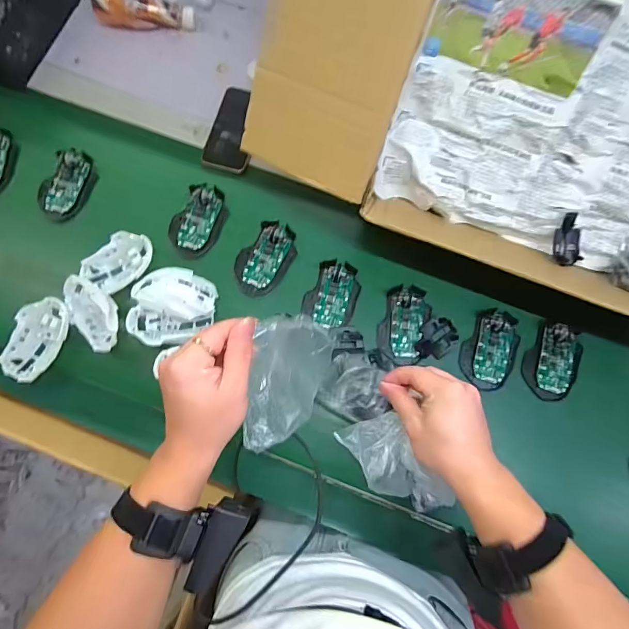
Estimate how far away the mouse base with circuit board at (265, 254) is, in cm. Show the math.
Edges: (289, 226), (241, 290)
Real size ≈ 12.0 cm
Size in the image = √((289 - 241)² + (290 - 226)²) = 80 px
Focal length ≈ 400 px
Distance from the camera = focal length × real size / size in the image = 400 × 12.0 / 80 = 60.0 cm
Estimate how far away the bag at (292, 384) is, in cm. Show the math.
Edges: (278, 316), (262, 452)
Real size ≈ 14.4 cm
Size in the image = √((278 - 262)² + (452 - 316)²) = 137 px
Distance from the camera = focal length × real size / size in the image = 400 × 14.4 / 137 = 42.0 cm
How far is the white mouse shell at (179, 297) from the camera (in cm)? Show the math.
Edges: (132, 287), (215, 311)
Real size ≈ 12.3 cm
Size in the image = √((215 - 132)² + (311 - 287)²) = 86 px
Distance from the camera = focal length × real size / size in the image = 400 × 12.3 / 86 = 57.2 cm
